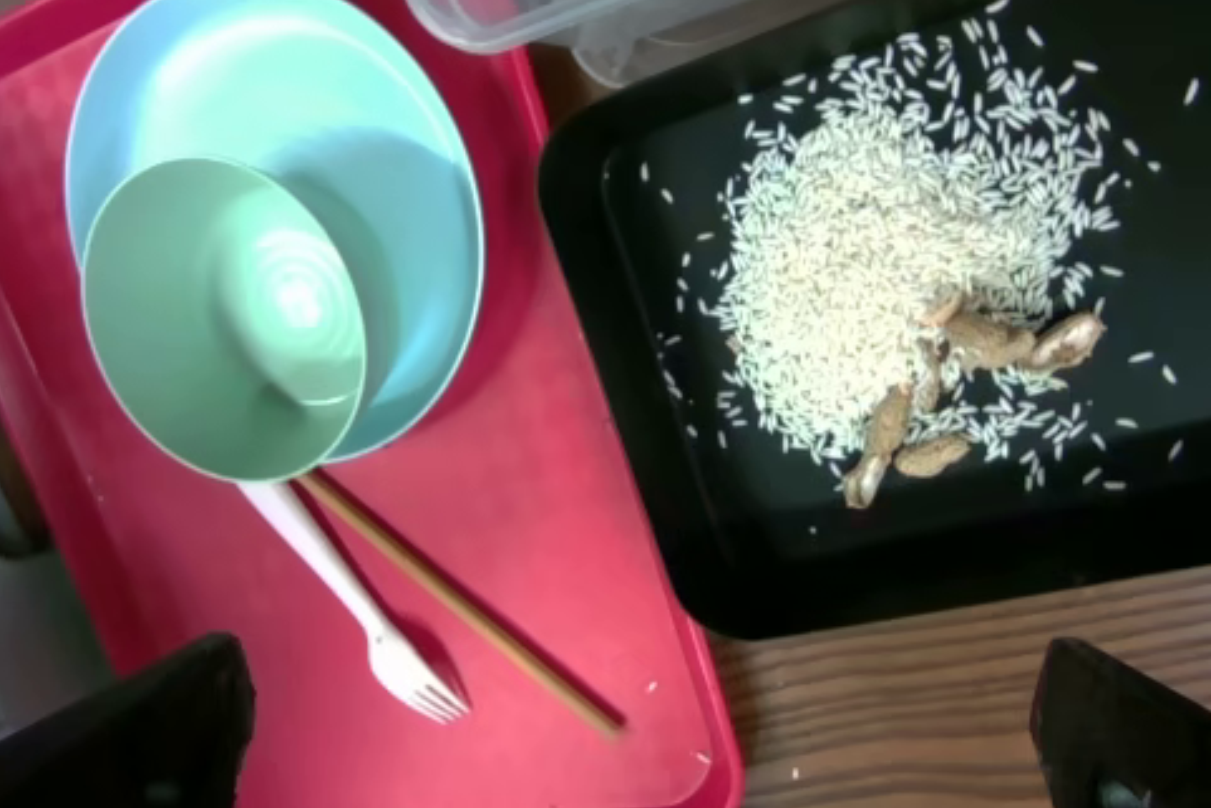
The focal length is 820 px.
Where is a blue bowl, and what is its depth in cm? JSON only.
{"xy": [250, 74], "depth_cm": 31.1}
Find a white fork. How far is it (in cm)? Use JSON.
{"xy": [416, 688], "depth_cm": 37.1}
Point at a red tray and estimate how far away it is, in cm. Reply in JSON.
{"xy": [502, 487], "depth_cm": 33.6}
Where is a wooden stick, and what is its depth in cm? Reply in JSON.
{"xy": [333, 499], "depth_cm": 35.5}
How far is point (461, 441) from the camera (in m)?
0.335
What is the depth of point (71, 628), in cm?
41.1
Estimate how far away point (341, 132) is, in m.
0.310
